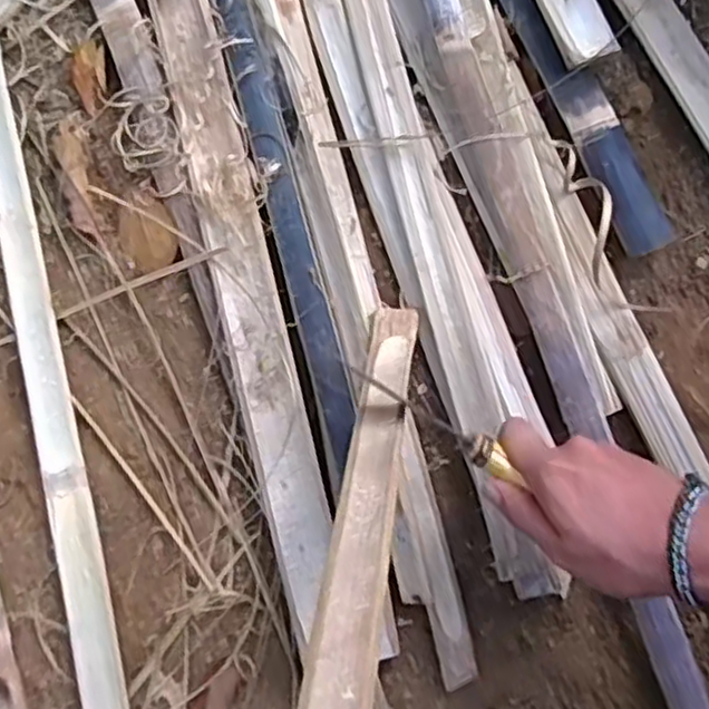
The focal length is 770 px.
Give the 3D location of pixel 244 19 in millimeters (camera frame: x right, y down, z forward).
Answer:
(-83, -257, 562)

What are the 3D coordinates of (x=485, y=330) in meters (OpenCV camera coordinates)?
(0.096, -0.021, 0.556)

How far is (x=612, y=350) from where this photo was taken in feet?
1.806

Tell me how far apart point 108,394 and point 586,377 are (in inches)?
13.66

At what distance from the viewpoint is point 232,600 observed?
1.892 ft

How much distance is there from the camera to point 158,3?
0.573 m

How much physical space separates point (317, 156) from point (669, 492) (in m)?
0.323

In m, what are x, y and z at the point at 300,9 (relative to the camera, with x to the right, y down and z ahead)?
(-0.041, -0.267, 0.566)

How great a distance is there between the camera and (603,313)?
0.549 meters

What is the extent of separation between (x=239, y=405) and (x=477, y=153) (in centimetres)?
24.9

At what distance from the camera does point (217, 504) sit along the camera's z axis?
58.4 cm

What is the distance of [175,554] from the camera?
0.586 meters

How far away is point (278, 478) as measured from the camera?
1.837 feet

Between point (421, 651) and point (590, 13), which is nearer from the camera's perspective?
point (590, 13)

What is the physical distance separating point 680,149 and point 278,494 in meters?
0.392

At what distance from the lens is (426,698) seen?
57.9 cm

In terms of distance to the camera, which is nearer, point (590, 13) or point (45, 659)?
point (590, 13)

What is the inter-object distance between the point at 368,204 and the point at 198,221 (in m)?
0.126

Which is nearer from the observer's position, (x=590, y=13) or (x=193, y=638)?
(x=590, y=13)

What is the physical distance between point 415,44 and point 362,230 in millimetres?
148

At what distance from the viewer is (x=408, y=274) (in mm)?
564
